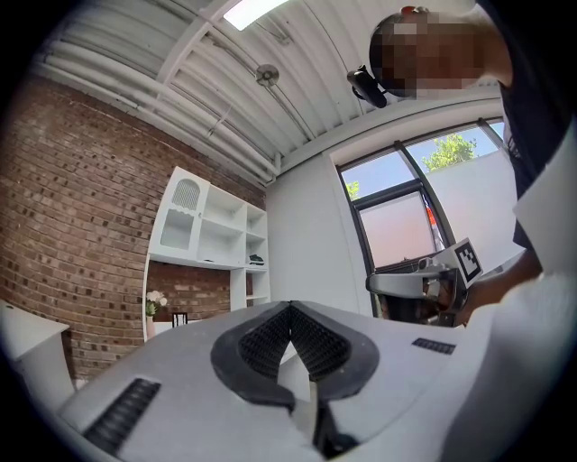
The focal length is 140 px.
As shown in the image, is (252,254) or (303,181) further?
(303,181)

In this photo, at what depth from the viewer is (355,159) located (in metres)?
1.759

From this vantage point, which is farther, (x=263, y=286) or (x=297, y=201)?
(x=297, y=201)

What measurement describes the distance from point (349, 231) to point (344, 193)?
453mm

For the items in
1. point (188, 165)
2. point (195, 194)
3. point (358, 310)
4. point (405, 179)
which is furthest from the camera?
point (405, 179)

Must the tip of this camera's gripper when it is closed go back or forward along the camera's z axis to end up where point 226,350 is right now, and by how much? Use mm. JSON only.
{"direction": "back", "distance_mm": 67}

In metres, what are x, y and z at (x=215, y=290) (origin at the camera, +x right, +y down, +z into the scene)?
(-0.684, 0.548, 1.122)

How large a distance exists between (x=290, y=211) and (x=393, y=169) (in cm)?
151.3

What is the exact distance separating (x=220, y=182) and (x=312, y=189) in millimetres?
1144

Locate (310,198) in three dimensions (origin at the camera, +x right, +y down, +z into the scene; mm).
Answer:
(260, -398, 1635)

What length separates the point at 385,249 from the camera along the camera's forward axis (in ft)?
4.421

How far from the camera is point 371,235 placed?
57.64 inches

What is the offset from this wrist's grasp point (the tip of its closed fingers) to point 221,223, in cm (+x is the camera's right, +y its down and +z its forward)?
(-56.8, -11.9, 94.2)

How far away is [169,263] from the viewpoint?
0.828m

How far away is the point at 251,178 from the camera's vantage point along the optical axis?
1917 mm

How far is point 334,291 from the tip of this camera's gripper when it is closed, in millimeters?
1263

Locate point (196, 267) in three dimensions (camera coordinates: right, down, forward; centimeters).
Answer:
(-81.6, 31.7, 103.6)

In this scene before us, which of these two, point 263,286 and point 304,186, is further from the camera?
point 304,186

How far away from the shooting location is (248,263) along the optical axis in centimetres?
120.3

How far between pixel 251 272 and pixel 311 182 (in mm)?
1312

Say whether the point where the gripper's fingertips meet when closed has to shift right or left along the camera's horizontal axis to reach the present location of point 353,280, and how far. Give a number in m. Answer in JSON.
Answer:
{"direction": "right", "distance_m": 0.577}

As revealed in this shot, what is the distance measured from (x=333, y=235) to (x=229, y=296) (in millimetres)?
1215

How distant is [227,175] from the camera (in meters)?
1.636

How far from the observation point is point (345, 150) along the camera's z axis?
1619 millimetres

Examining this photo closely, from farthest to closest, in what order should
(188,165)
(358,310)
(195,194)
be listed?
(188,165) → (358,310) → (195,194)

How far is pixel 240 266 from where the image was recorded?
1.091 m

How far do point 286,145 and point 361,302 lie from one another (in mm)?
2177
